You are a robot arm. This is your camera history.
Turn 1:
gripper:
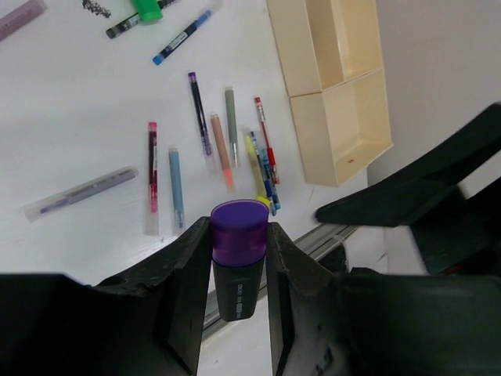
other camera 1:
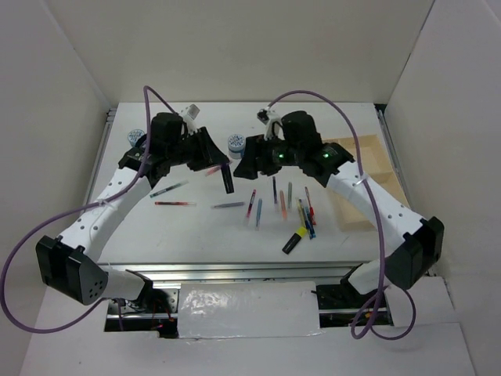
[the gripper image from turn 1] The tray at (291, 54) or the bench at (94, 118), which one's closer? the bench
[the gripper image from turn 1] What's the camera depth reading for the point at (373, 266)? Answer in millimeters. about 806 millimetres
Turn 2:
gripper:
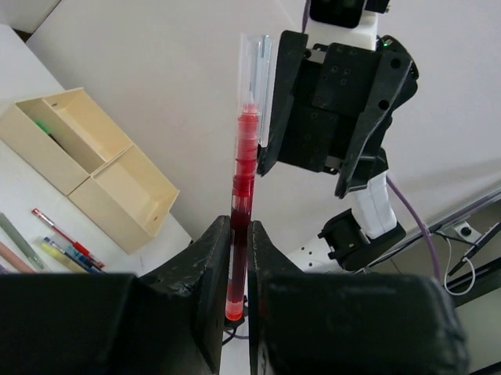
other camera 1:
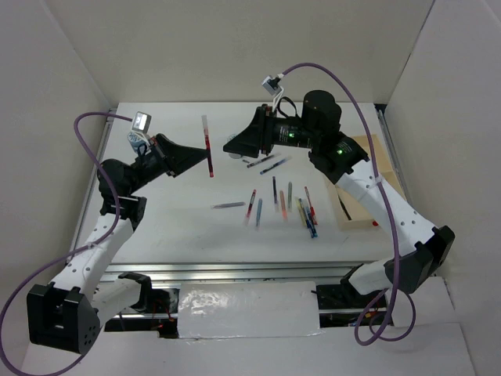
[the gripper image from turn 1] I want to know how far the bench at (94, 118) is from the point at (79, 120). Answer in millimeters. about 15 millimetres
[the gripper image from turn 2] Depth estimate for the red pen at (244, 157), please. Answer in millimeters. about 125 millimetres
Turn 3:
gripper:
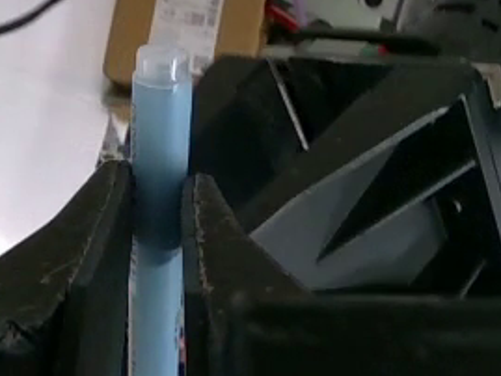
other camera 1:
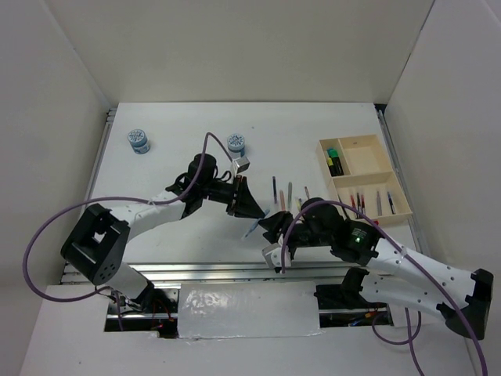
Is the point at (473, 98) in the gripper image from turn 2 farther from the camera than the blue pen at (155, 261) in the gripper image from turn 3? yes
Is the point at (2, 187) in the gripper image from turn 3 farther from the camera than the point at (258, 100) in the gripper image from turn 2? yes
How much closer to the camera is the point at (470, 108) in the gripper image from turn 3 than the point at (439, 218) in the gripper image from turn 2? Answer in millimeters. 648 millimetres
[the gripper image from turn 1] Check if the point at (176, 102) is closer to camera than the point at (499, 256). no
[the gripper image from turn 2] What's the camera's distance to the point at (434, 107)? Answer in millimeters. about 743 millimetres
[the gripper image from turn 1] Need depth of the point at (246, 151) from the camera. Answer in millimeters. about 485 millimetres
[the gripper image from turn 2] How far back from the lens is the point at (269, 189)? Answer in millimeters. about 865 millimetres
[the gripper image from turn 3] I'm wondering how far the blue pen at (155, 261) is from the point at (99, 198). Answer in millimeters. about 34 millimetres
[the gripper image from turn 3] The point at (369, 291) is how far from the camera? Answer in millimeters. about 200 millimetres
